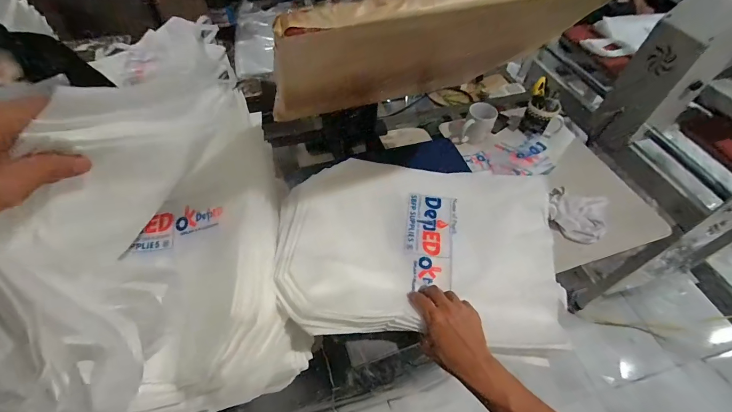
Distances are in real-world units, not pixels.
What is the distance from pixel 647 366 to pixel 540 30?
4.822ft

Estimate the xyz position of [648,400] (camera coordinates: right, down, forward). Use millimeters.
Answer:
(1082, 745, 1290)

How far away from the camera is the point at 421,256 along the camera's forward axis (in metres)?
0.607

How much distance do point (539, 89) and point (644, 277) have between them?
102.0 centimetres

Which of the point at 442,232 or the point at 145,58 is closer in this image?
the point at 442,232

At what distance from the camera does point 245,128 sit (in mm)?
572

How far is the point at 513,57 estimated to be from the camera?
1.490m

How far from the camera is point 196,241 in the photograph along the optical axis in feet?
1.706

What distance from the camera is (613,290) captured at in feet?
4.598

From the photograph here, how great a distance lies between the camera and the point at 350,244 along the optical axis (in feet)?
1.954

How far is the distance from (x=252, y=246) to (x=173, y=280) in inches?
4.65

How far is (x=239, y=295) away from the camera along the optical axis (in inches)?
17.76

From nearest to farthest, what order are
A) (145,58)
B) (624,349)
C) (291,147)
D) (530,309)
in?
(530,309), (291,147), (145,58), (624,349)

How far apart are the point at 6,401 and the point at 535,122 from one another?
3.670 feet

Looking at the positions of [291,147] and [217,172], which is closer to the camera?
[217,172]

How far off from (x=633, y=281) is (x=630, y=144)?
640 mm

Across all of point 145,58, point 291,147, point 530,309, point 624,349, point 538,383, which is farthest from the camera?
point 624,349

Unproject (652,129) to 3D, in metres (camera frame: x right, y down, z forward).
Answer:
(0.862, -0.230, 1.013)

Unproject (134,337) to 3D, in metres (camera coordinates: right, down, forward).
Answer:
(-0.194, 0.110, 0.283)

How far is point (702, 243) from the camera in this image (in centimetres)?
126.0

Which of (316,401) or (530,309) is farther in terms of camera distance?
(316,401)

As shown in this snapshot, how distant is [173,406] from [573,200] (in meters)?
0.937

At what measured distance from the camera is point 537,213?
62.2cm
